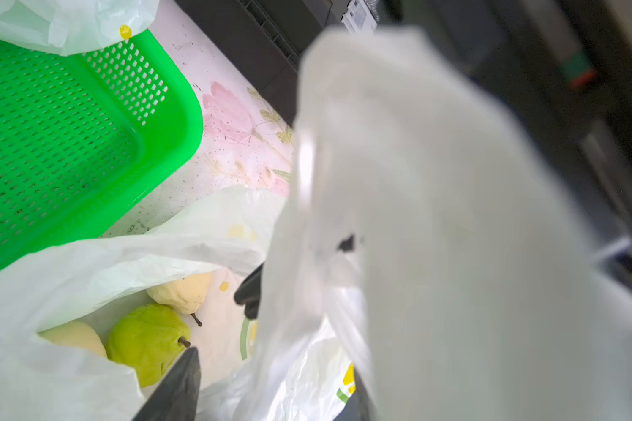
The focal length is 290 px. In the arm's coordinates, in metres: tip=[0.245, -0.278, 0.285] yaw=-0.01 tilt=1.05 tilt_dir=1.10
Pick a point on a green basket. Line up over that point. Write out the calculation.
Green basket: pixel (25, 143)
Spot straight below the gripper: (128, 347)
Gap right in the image ≈ -0.119 m
Gap up in the image ≈ 0.175 m
Image right, in the arm's axes = (cos(yaw), sin(yaw)) = (cos(-0.01), sin(-0.01)) = (1.000, -0.010)
Image up, in the arm's axes = (-sin(yaw), cos(yaw)) = (0.010, 1.000)
Move = gap right · image right + gap up · image up = -0.119 · (1.000, -0.010) + 0.175 · (0.010, 1.000) = (-0.117, 0.176) m
Target = tip + move = (0.245, -0.278) + (-0.117, 0.176) = (0.128, -0.102) m
Distance to move = √((-0.117)² + 0.176²) = 0.211 m
Lined up to begin with (within 0.02 m)? 0.211 ≥ 0.02, so no
